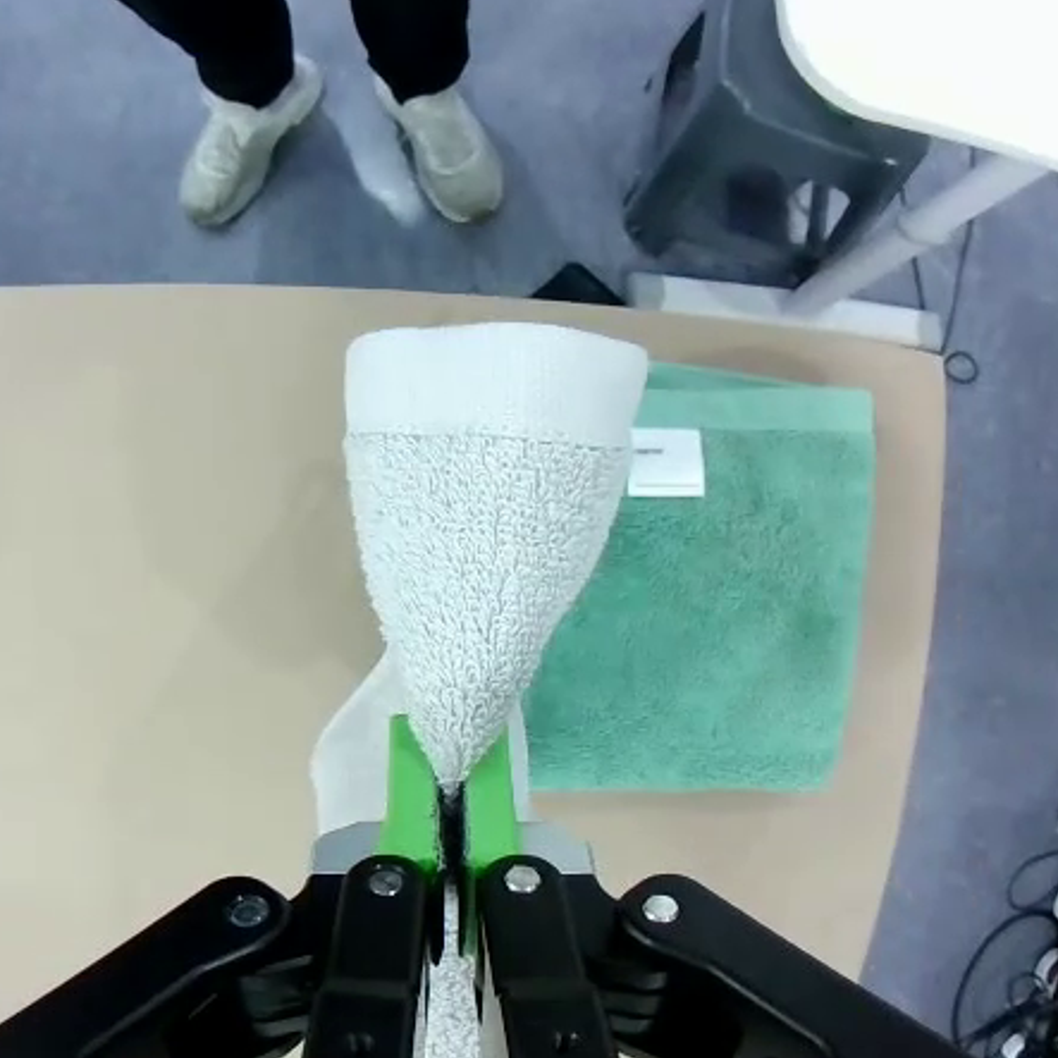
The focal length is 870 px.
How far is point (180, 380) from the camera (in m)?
0.39
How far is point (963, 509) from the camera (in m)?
1.21
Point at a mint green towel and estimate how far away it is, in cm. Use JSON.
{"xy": [696, 672], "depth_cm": 34.6}
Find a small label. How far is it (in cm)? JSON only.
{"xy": [669, 452], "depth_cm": 34.5}
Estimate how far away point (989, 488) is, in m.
1.20
